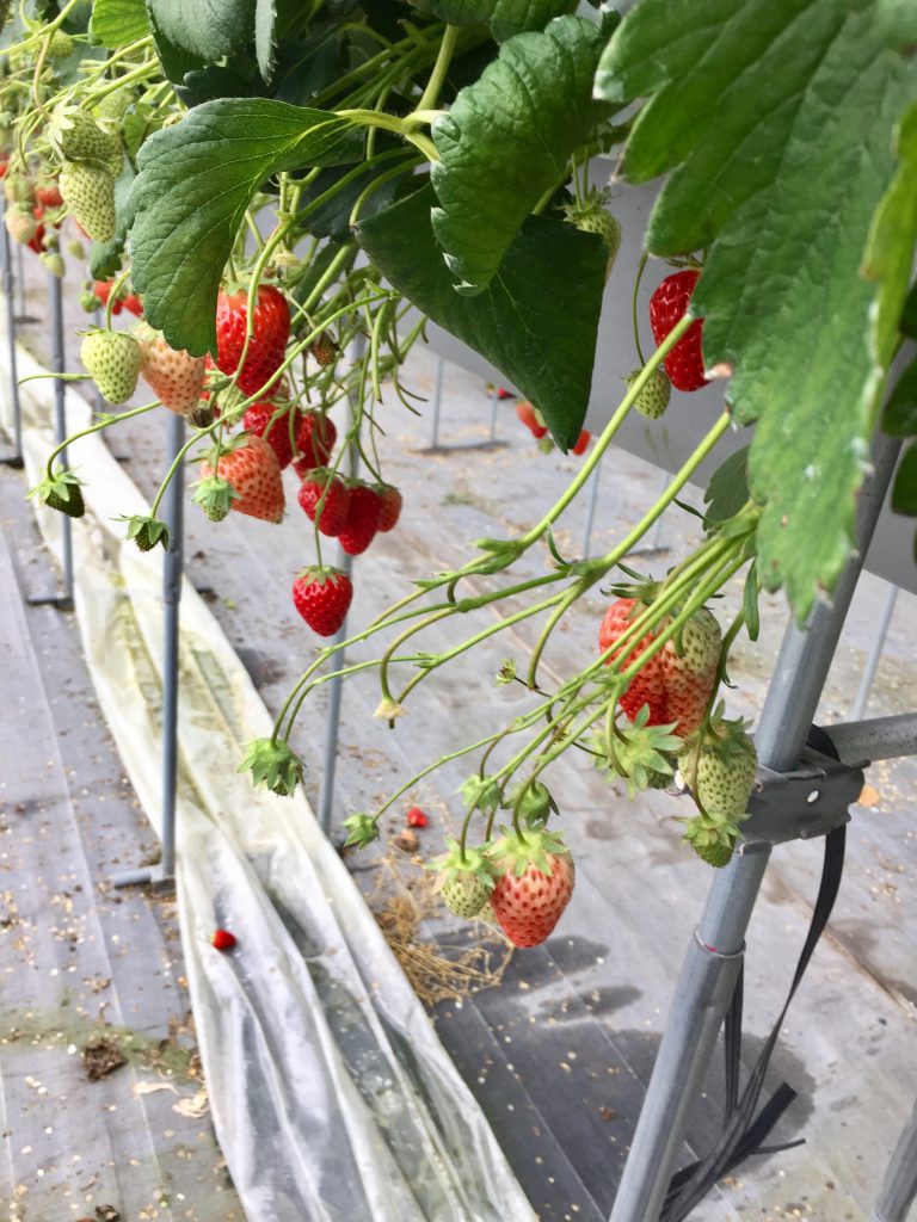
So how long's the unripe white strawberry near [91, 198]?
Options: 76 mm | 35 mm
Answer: 35 mm
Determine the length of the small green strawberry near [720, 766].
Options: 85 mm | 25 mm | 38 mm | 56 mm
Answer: 38 mm
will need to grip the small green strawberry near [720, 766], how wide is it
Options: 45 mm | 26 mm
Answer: 26 mm
